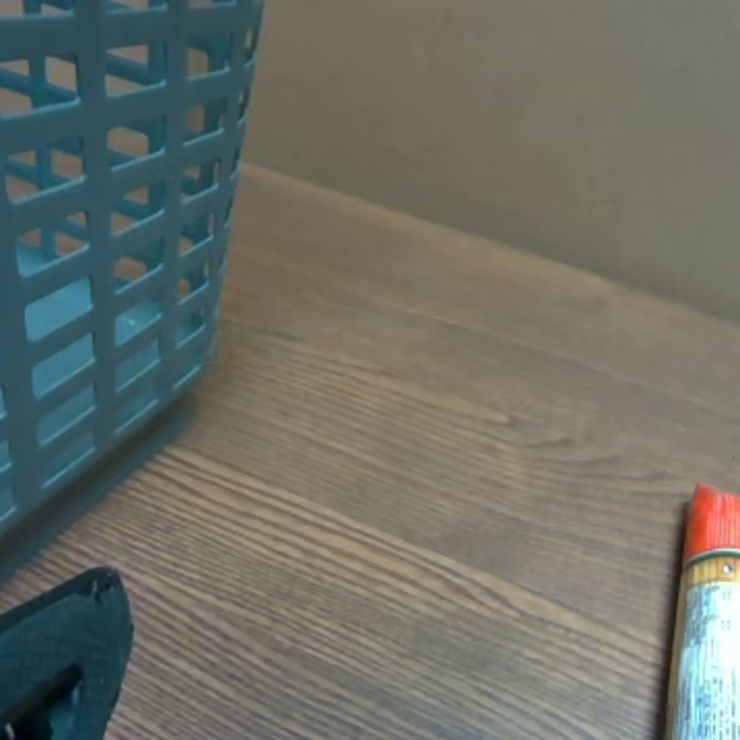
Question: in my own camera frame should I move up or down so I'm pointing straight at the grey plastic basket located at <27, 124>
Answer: up

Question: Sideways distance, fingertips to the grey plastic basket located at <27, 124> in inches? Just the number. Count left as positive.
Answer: +4.5

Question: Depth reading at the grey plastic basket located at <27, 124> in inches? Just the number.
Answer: 6.7

